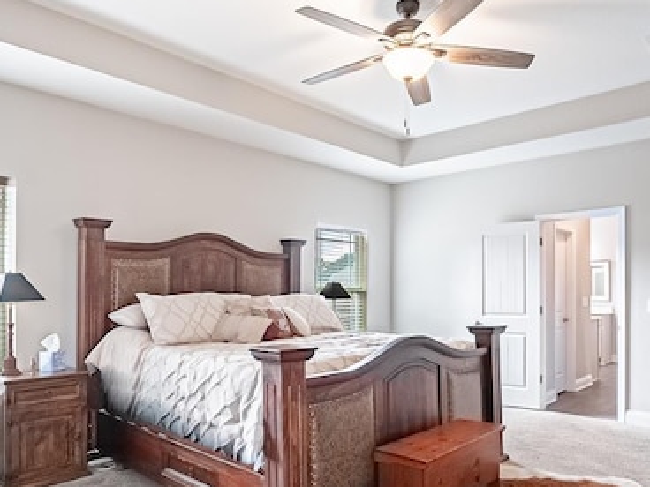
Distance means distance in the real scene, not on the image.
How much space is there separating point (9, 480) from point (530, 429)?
4.01m

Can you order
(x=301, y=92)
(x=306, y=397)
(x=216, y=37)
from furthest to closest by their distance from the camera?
(x=301, y=92), (x=216, y=37), (x=306, y=397)

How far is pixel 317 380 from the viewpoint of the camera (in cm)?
257

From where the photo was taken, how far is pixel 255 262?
17.2ft

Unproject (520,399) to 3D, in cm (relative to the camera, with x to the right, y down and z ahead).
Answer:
(211, 169, 562)

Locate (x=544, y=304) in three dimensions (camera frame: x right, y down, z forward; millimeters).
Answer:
(2379, 662, 5695)

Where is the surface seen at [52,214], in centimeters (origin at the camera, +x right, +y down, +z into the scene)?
(-197, -20, 409)

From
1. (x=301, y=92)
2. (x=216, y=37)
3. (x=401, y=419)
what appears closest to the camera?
(x=401, y=419)

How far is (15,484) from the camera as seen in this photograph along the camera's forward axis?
3.29 meters

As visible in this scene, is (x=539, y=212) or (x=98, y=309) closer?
(x=98, y=309)

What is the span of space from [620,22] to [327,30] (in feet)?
6.18

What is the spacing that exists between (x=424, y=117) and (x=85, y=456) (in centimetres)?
414

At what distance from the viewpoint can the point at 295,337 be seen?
4.31 m

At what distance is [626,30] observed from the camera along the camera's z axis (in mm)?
3633

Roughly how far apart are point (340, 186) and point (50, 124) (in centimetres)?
312

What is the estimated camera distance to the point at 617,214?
518 cm

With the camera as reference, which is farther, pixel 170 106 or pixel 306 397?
pixel 170 106

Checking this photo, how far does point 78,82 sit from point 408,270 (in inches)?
168

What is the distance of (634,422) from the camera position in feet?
15.9

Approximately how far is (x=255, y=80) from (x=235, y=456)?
3.08 metres

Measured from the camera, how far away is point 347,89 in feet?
15.5

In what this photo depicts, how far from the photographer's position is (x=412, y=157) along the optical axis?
20.2ft
